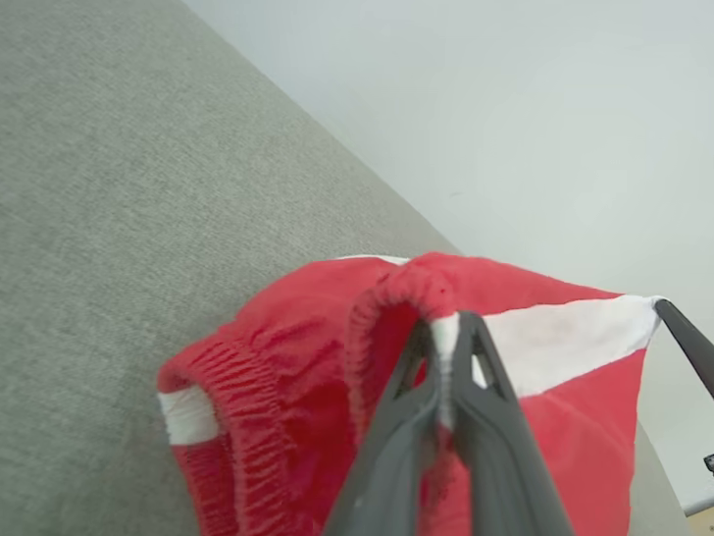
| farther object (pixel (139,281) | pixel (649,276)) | Pixel (649,276). |
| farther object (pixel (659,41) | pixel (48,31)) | Pixel (659,41). |
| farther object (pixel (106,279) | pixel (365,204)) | Pixel (365,204). |
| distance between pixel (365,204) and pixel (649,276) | 537 millimeters. |
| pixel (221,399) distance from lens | 134 millimeters. |
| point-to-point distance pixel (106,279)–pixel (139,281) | 10 millimeters. |
